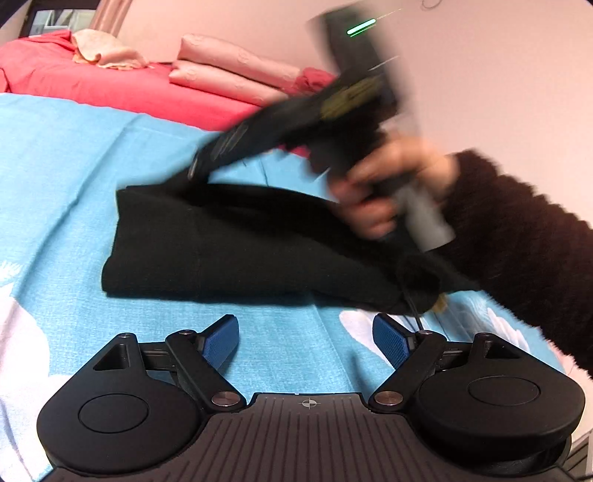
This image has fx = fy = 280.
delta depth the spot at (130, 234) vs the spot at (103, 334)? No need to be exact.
48 mm.

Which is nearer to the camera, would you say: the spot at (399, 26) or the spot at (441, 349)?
The spot at (441, 349).

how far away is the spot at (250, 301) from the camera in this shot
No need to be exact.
197 mm.

